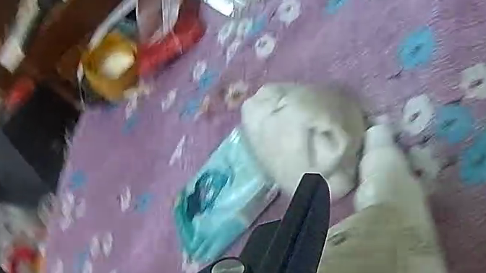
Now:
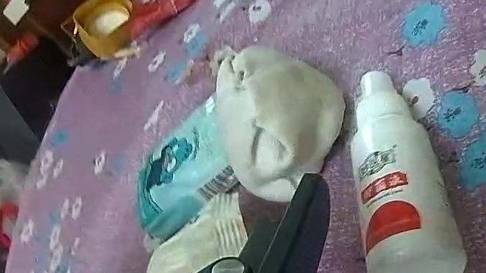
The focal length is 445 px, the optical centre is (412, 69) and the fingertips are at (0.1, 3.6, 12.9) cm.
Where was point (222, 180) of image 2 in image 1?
[260, 199]
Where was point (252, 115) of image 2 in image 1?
[287, 141]
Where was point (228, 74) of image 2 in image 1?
[254, 106]
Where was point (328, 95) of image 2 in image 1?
[350, 116]
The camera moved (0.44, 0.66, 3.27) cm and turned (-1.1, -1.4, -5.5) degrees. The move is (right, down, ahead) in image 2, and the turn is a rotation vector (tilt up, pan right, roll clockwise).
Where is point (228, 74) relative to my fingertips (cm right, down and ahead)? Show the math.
Same point in image 1: (254, 106)
Lens distortion: noticeable, but triangulation still works here
Corrected for the turn = (254, 106) rotated by (1.1, 1.4, 5.5) degrees = (264, 83)
Shift in x = 264 − 228 = 36 px
Pixels from centre = 264 − 412 = -148 px
Depth = (focal length × move right − pixels from centre × move ahead) / shift = (445 × 0.44 − (-148) × 3.27) / 36 = (195.8 − (-483.96)) / 36 = 679.76 / 36 = 18.9 cm
Right of the camera ≈ -8.3 cm
Down from the camera ≈ 0.2 cm
Offset = (right, down, depth) − fingertips = (-8.3, 0.2, 18.9) − (0.1, 3.6, 12.9) = (-8.4, -3.4, 6.0) cm
Between the fingers? no
